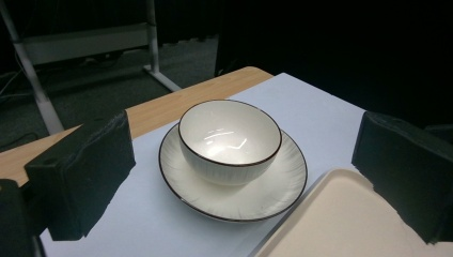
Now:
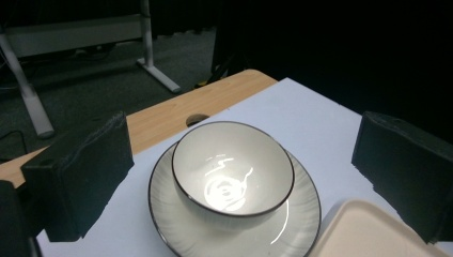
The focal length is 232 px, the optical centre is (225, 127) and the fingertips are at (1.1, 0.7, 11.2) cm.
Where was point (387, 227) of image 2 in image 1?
[369, 192]
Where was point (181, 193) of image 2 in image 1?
[188, 152]
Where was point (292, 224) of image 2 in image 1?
[281, 186]
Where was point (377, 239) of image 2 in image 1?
[359, 201]
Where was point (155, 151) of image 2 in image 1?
[163, 130]
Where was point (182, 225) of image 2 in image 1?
[187, 185]
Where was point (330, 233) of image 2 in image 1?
[317, 195]
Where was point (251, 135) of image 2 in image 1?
[246, 110]
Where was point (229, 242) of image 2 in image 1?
[226, 198]
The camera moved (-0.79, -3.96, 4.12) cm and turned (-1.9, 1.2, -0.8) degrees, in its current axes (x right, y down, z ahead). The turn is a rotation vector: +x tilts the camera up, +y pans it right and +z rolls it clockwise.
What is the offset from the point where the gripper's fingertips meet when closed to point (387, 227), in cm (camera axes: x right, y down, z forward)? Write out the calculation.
In image 1: (369, 192)
Lens distortion: small
Corrected for the turn = (369, 192) rotated by (1.9, -1.2, 0.8) degrees = (360, 185)
Disparity in y = 185 - 227 = -42 px
Pixels from centre = 185 - 127 = 58 px
Depth = (focal length × move down - pixels from centre × move ahead) / disparity = (232 × (-3.96) - 58 × 4.12) / (-42) = (-918.72 - 238.96) / (-42) = -1157.68 / (-42) = 27.6 cm
Right of the camera ≈ 19.5 cm
Down from the camera ≈ 12.0 cm
From the fingertips = (right, down, depth) - fingertips = (19.5, 12.0, 27.6) - (1.1, 0.7, 11.2) = (18.4, 11.3, 16.4) cm
Between the fingers? no
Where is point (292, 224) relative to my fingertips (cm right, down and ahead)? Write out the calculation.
In image 1: (281, 186)
Lens distortion: small
Corrected for the turn = (281, 186) rotated by (1.9, -1.2, 0.8) degrees = (275, 178)
Disparity in y = 178 - 224 = -46 px
Pixels from centre = 178 - 127 = 51 px
Depth = (focal length × move down - pixels from centre × move ahead) / disparity = (232 × (-3.96) - 51 × 4.12) / (-46) = (-918.72 - 210.12) / (-46) = -1128.84 / (-46) = 24.5 cm
Right of the camera = (x - centre x) × depth / focal length = (292 - 225) × 24.5 / 232 = 7.1 cm
Down from the camera = (y - centre y) × depth / focal length = (224 - 127) × 24.5 / 232 = 10.2 cm
From the fingertips = (right, down, depth) - fingertips = (7.1, 10.2, 24.5) - (1.1, 0.7, 11.2) = (6.0, 9.5, 13.3) cm
Between the fingers? no
